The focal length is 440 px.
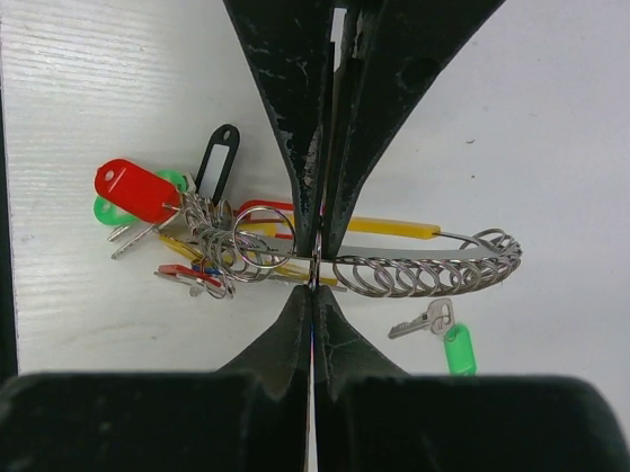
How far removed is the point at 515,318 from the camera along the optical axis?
333 millimetres

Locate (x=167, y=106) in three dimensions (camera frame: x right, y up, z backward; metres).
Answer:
(-0.077, 0.067, -0.229)

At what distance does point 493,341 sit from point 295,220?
254 millimetres

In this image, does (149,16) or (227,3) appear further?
(149,16)

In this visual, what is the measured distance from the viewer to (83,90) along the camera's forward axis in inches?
8.47

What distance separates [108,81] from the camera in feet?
0.717

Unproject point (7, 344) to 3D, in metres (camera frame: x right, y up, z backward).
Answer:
(-0.152, -0.054, -0.216)

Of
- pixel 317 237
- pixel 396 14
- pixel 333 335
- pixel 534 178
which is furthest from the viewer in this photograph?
pixel 534 178

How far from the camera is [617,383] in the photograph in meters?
0.386

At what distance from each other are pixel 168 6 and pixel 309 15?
18.6 centimetres

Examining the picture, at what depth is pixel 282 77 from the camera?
0.287ft

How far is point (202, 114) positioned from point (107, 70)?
4.9 cm

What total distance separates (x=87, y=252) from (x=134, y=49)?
105mm

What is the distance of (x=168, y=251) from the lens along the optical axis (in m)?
0.237

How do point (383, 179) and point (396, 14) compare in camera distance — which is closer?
point (396, 14)

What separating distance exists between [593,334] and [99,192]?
388 mm

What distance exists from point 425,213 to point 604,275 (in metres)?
0.189

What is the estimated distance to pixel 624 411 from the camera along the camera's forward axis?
394 millimetres

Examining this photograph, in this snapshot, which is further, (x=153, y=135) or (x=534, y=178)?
(x=534, y=178)

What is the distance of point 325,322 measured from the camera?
4.16 inches

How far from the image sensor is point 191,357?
24.8 cm

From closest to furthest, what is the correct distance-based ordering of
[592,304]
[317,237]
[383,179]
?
[317,237], [383,179], [592,304]

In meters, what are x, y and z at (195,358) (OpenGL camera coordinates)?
(-0.068, -0.070, -0.249)
